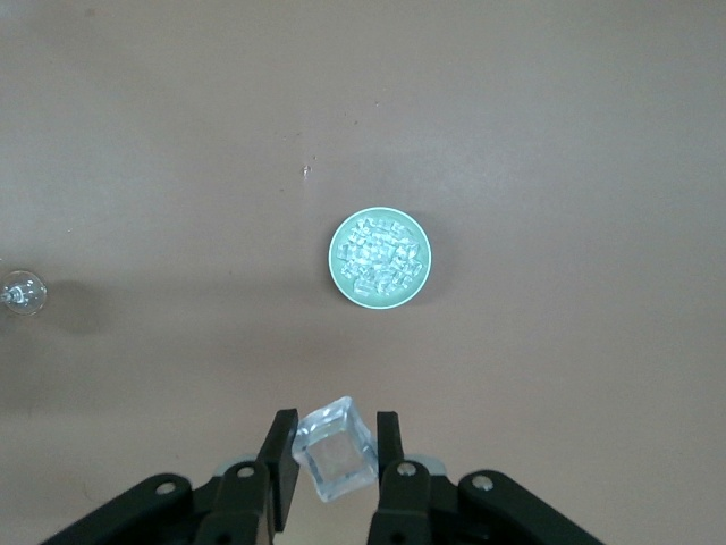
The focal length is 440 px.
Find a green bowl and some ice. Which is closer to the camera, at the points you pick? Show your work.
Green bowl: at (379, 301), depth ≈ 60.5 cm
Ice: at (334, 445), depth ≈ 16.7 cm
Depths: 16.7 < 60.5
Closer to the camera: ice
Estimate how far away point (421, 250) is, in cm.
59.2
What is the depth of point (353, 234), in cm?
60.2
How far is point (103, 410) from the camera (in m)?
0.678
